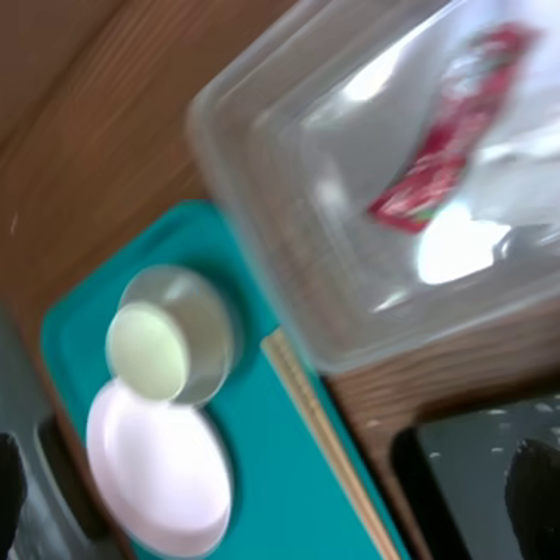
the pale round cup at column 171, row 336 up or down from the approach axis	Down.
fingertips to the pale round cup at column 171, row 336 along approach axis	23.8 centimetres.
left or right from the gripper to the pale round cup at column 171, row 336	Left.
